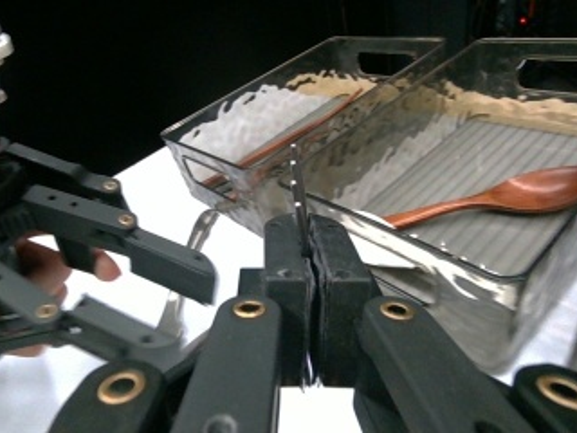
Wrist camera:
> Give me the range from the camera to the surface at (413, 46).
422 mm
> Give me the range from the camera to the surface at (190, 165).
368 mm
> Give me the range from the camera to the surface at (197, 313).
290 mm
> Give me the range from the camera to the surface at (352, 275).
76 mm
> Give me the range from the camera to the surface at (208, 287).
159 mm
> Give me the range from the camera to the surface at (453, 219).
302 mm
